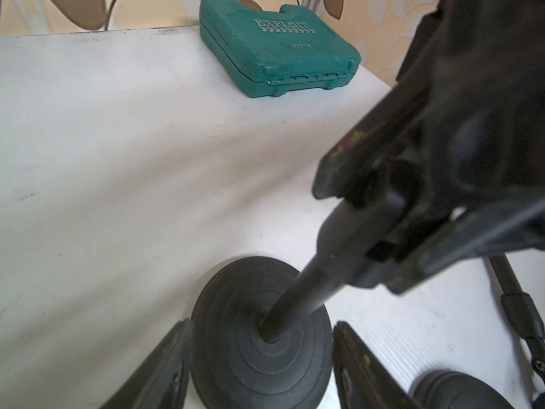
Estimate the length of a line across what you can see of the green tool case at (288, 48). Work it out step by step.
Physical size: about 25.8 cm
Edge pixels: (209, 48), (355, 48)
Size in the image = 355 - 209 = 146 px
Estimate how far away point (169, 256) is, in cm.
19.2
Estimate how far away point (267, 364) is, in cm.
16.3
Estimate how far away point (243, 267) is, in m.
0.194
